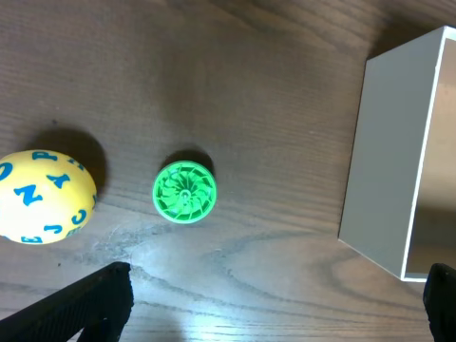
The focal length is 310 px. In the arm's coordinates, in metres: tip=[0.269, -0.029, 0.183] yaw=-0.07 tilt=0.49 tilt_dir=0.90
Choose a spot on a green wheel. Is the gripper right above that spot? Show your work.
Green wheel: pixel (185, 193)
Where the gripper would land: (213, 199)
Offset right in the picture ≈ -0.023 m
Offset up in the picture ≈ 0.006 m
Picture right, in the arm's axes = (cos(yaw), sin(yaw)) = (cos(-0.07), sin(-0.07)) = (0.998, -0.070)
Picture up, in the arm's axes = (-sin(yaw), cos(yaw)) = (0.070, 0.998)
Move = offset right * picture right + offset up * picture up = -0.023 * (0.998, -0.070) + 0.006 * (0.070, 0.998) = (-0.023, 0.008) m
Goal = tip + move = (0.269, -0.029) + (-0.023, 0.008) = (0.246, -0.021) m
Length of the move = sqrt((-0.023)^2 + 0.008^2) = 0.024 m
Lined up (within 0.02 m)? 0.024 >= 0.02, so no
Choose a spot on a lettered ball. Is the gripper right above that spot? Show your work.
Lettered ball: pixel (37, 198)
Where the gripper would land: (213, 199)
Offset right in the picture ≈ -0.112 m
Offset up in the picture ≈ 0.010 m
Picture right, in the arm's axes = (cos(yaw), sin(yaw)) = (cos(-0.07), sin(-0.07)) = (0.998, -0.070)
Picture up, in the arm's axes = (-sin(yaw), cos(yaw)) = (0.070, 0.998)
Move = offset right * picture right + offset up * picture up = -0.112 * (0.998, -0.070) + 0.010 * (0.070, 0.998) = (-0.111, 0.018) m
Goal = tip + move = (0.269, -0.029) + (-0.111, 0.018) = (0.158, -0.011) m
Length of the move = sqrt((-0.111)^2 + 0.018^2) = 0.112 m
Lined up (within 0.02 m)? 0.112 >= 0.02, so no
